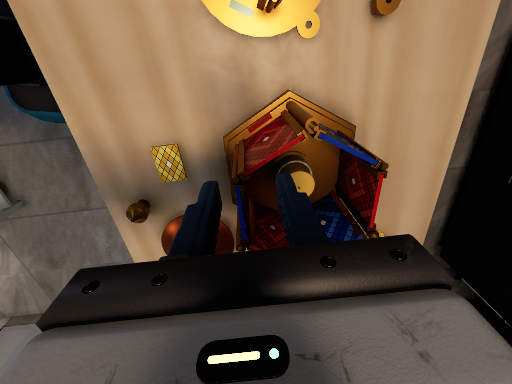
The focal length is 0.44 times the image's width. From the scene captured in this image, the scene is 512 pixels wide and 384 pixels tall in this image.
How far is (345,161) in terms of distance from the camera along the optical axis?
0.932 ft

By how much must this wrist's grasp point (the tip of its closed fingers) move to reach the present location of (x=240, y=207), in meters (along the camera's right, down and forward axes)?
(-0.009, 0.016, 0.055)

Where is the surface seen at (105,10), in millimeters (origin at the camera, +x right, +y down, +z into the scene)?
(-150, -181, 234)

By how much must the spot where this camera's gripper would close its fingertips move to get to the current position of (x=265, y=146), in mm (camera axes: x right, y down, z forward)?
(14, -41, 57)

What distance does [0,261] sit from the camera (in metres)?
1.45

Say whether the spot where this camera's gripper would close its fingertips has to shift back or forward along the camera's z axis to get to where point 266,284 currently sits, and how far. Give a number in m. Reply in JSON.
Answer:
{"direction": "back", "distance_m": 0.099}

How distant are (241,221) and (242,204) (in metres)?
0.02

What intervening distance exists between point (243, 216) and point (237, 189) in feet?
0.10

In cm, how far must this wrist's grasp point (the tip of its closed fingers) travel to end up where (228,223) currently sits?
21.2

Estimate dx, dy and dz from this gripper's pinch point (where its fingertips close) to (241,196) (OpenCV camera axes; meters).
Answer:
(-0.008, 0.006, 0.060)

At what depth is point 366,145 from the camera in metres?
0.32

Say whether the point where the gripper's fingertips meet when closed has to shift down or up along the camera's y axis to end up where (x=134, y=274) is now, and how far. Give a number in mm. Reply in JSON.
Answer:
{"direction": "down", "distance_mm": 27}

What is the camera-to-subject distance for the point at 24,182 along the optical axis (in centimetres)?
120.7

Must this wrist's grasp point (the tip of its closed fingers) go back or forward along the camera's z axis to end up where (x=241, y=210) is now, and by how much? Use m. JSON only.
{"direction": "forward", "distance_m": 0.057}

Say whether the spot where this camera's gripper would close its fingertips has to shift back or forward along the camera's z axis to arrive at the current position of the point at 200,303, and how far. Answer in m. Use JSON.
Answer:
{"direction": "back", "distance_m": 0.102}

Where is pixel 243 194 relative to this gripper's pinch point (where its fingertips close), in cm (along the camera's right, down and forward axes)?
(-0.9, 0.5, 10.4)

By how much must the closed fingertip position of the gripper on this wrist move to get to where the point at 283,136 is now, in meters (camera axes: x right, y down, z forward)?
(0.030, -0.048, 0.048)

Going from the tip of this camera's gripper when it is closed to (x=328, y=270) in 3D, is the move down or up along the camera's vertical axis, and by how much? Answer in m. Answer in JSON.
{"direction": "down", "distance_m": 0.024}

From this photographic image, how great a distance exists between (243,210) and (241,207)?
0.059ft

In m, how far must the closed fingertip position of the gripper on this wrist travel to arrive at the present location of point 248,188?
0.15
